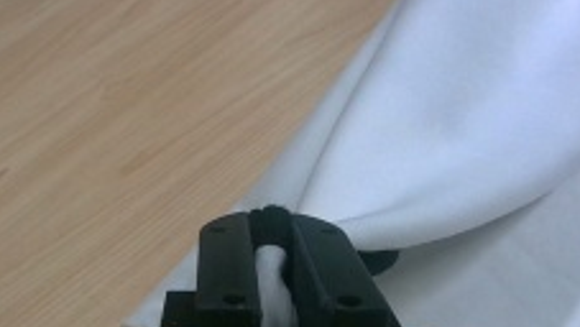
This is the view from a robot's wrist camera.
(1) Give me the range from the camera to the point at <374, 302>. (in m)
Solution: 0.076
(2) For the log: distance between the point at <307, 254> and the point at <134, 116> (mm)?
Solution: 209
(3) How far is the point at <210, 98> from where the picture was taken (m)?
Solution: 0.282
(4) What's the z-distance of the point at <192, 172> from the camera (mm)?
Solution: 245
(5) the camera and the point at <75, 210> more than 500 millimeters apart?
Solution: no
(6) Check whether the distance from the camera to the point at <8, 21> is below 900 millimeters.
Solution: yes
